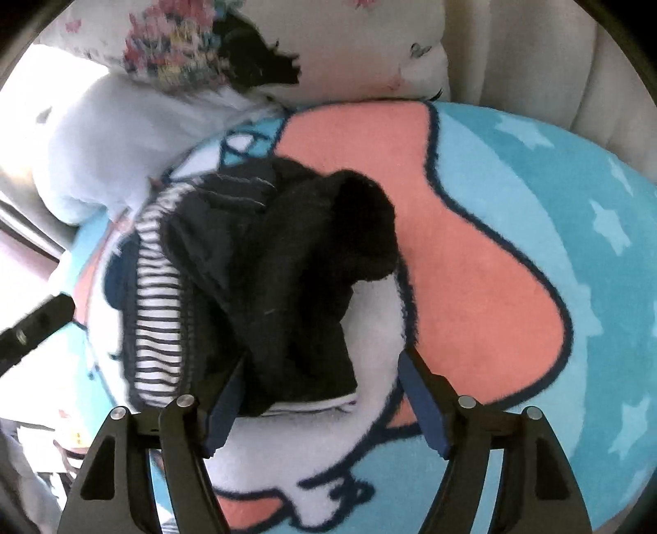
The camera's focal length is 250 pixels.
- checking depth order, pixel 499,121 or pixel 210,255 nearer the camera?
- The closer one is pixel 210,255.
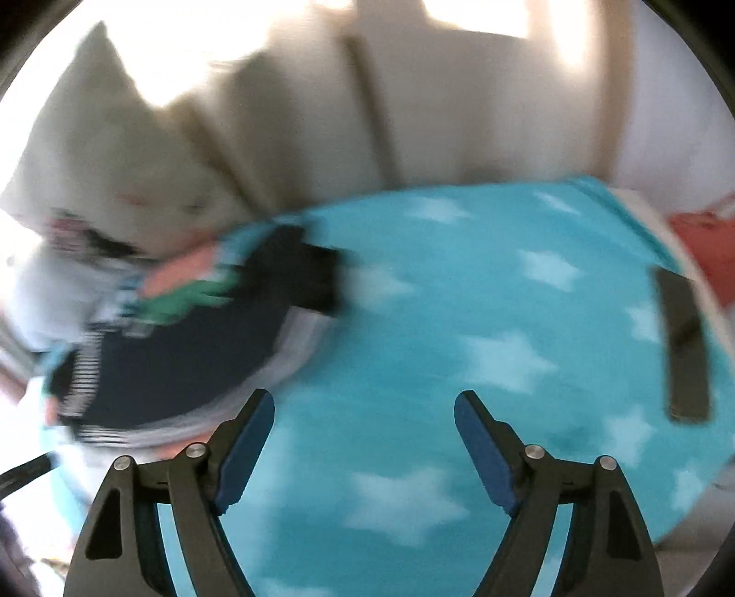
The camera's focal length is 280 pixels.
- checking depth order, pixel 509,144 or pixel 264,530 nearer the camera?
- The closer one is pixel 264,530.
